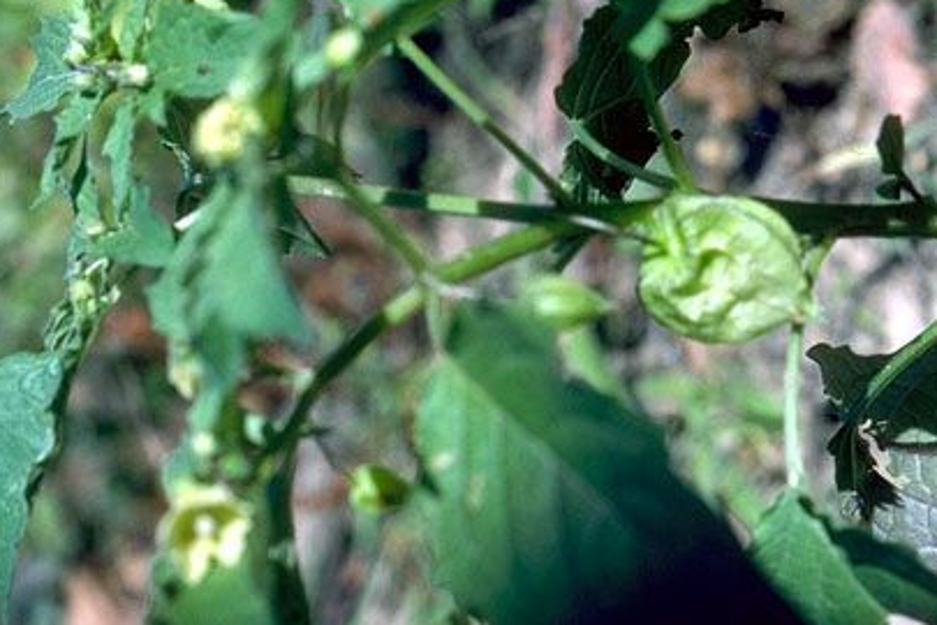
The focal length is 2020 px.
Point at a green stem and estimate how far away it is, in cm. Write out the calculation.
Pixel: (408, 311)
Edge pixels: (267, 445), (567, 221)
Span in the image = sqrt((567 - 267)^2 + (445 - 221)^2) = 374 px
True span ≈ 6.3 cm
Depth = focal length * true span / span in the image = 2020 * 6.3 / 374 = 34.0 cm
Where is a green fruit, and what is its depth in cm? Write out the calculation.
Pixel: (722, 269)
Edge pixels: (646, 246), (810, 295)
Span in the image = sqrt((810 - 646)^2 + (295 - 246)^2) = 171 px
True span ≈ 2.9 cm
Depth = focal length * true span / span in the image = 2020 * 2.9 / 171 = 34.3 cm
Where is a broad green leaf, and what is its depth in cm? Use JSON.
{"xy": [579, 517], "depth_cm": 30.8}
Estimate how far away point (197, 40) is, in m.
0.354
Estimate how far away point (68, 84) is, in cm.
38.4
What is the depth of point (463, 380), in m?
0.314
